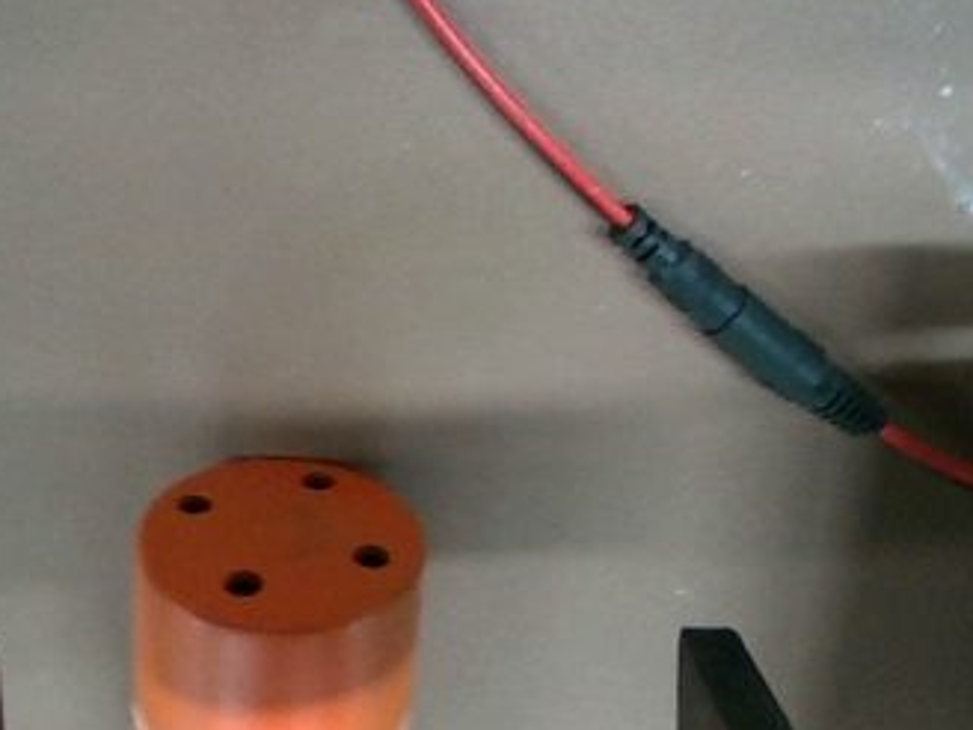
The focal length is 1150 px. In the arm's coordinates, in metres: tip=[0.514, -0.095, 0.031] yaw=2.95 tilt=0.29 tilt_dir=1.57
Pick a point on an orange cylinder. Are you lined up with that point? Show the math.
Orange cylinder: at (280, 565)
Where the gripper would land: (346, 658)
Offset right in the image ≈ -0.010 m
Offset up in the image ≈ 0.007 m
Image right, in the arm's axes = (cos(yaw), sin(yaw)) = (cos(2.95), sin(2.95)) = (-0.982, 0.190)
Image up, in the arm's axes = (-sin(yaw), cos(yaw)) = (-0.190, -0.982)
Move = offset right × image right + offset up × image up = -0.010 × (-0.982, 0.190) + 0.007 × (-0.190, -0.982) = (0.008, -0.009) m
Goal = tip + move = (0.514, -0.095) + (0.008, -0.009) = (0.522, -0.104) m
Distance to move = √(0.008² + (-0.009)²) = 0.012 m
Lined up (within 0.02 m)? 0.012 < 0.02, so yes
